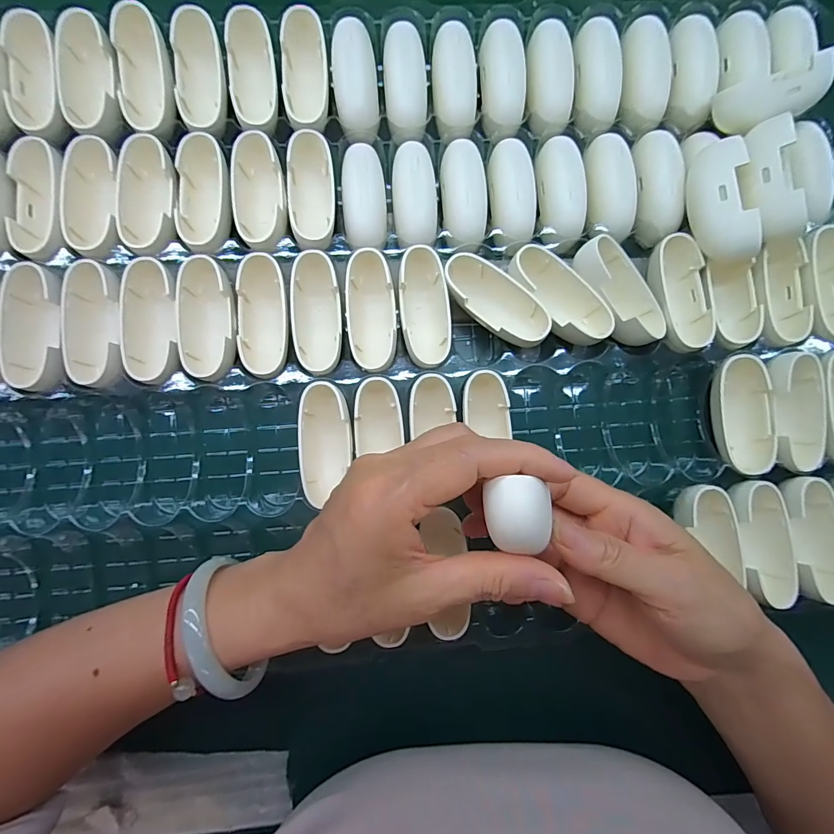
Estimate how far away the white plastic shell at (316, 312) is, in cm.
25.4
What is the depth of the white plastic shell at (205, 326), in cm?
24.6
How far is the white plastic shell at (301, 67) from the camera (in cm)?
26.2
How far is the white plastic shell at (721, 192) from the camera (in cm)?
24.7
